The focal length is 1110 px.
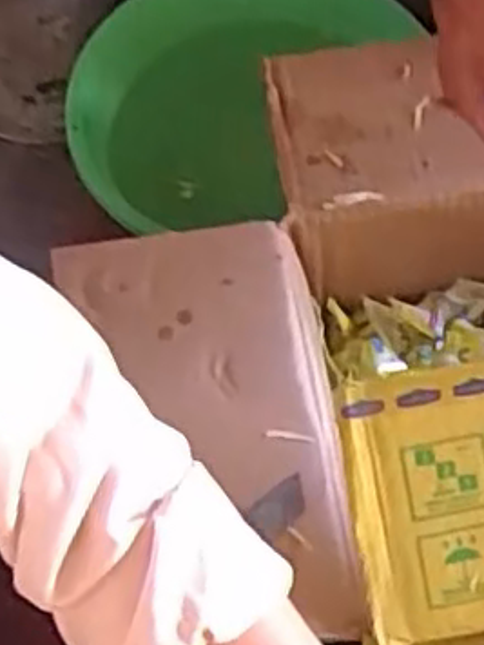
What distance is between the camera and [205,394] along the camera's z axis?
55.1 centimetres

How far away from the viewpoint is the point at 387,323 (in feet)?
2.19

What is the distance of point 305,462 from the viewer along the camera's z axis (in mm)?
525

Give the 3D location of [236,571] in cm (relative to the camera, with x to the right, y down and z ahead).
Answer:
(-0.2, 9.0, 39.7)

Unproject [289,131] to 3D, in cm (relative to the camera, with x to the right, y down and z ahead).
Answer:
(2.7, -10.7, 63.4)

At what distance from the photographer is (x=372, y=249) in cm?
61.8

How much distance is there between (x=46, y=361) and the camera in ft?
1.24

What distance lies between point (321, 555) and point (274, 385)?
91mm

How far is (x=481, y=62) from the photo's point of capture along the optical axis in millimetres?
476

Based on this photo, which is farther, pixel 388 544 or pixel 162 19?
pixel 162 19

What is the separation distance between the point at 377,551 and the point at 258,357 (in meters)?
0.12

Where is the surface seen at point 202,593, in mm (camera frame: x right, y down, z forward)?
(-14, 95, 385)

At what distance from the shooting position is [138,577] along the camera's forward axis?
0.39m

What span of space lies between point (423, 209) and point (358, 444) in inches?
6.75

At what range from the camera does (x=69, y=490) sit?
0.37 metres

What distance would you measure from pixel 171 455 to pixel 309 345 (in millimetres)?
178

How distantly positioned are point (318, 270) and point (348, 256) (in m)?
0.02

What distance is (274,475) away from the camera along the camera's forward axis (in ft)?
1.72

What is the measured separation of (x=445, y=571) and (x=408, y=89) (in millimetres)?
300
